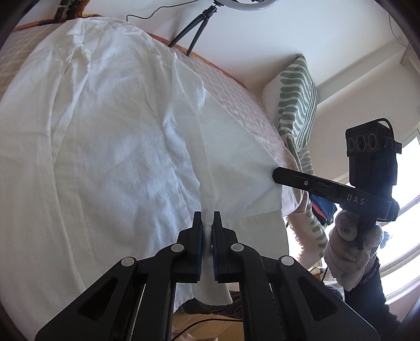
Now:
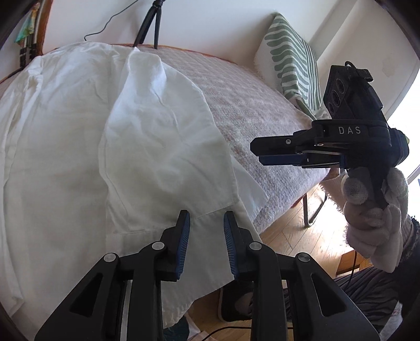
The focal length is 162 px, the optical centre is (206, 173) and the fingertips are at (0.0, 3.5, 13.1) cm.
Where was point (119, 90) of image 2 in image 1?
[169, 106]
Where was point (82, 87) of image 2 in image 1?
[131, 85]
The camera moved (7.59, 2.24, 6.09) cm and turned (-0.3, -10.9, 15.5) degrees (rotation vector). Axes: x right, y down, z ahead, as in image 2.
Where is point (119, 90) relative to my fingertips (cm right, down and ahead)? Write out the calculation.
In image 1: (169, 106)
Lens distortion: too large to triangulate
Estimated depth ≈ 16.4 cm
Right of the camera ≈ -11.1 cm
Down from the camera ≈ -10.6 cm
Offset = (right, down, depth) − fingertips = (-11.1, -10.6, 16.4) − (0.0, 3.5, 13.1) = (-11.1, -14.1, 3.3) cm
If I closed now, would that point be between the fingertips? no
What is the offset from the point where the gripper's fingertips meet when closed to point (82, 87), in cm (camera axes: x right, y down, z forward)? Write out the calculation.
In image 1: (131, 85)
Lens distortion: too large to triangulate
Estimated depth ≈ 15.8 cm
Right of the camera ≈ -18.2 cm
Down from the camera ≈ -12.7 cm
Offset = (right, down, depth) − fingertips = (-18.2, -12.7, 15.8) − (0.0, 3.5, 13.1) = (-18.2, -16.2, 2.7) cm
If I closed now, would that point be between the fingertips? no
